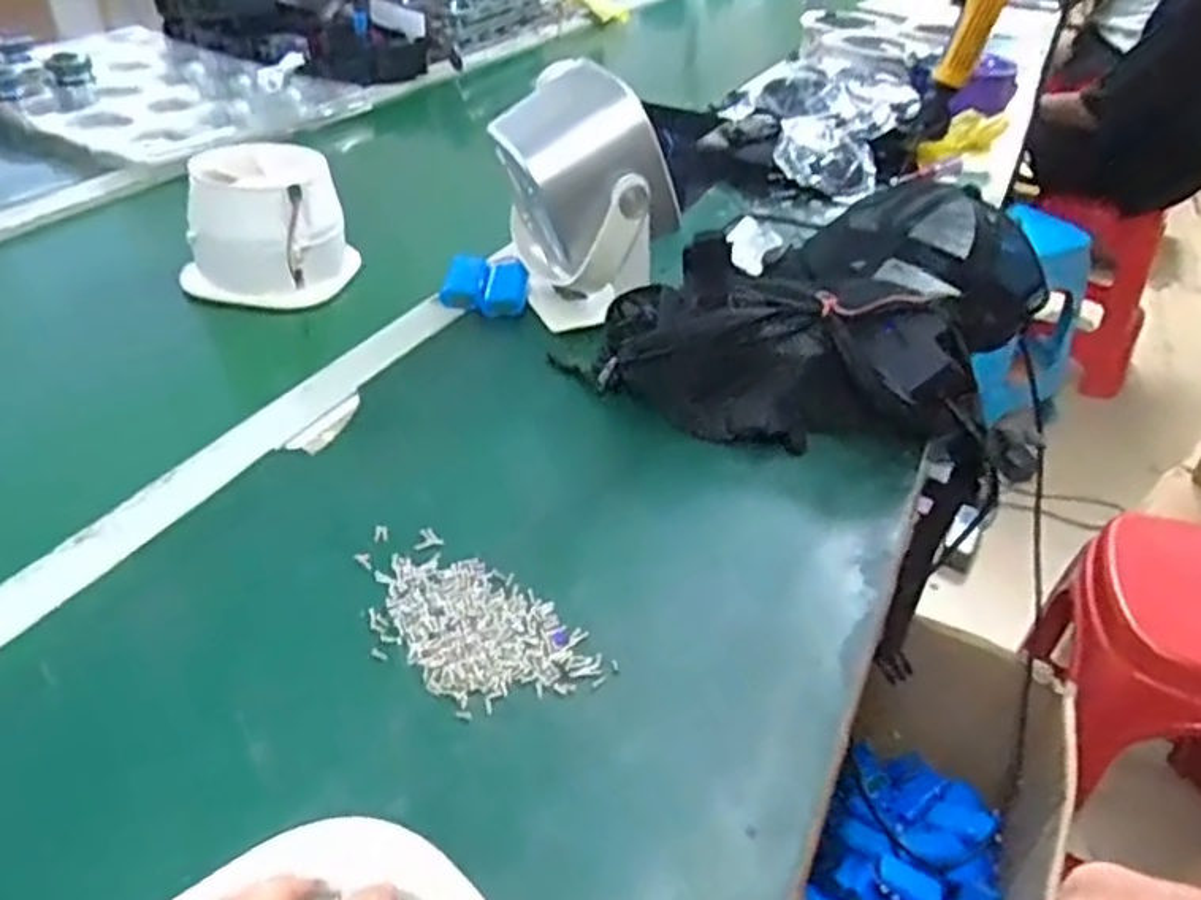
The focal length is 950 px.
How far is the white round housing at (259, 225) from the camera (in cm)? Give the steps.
Opposite edges: (182, 268), (360, 267)
Physical size ≈ 16.1 cm
Apparent size = √((360 - 182)² + (268 - 267)²) = 178 px
Distance = focal length × physical size / apparent size = 950 × 16.1 / 178 = 85.9 cm
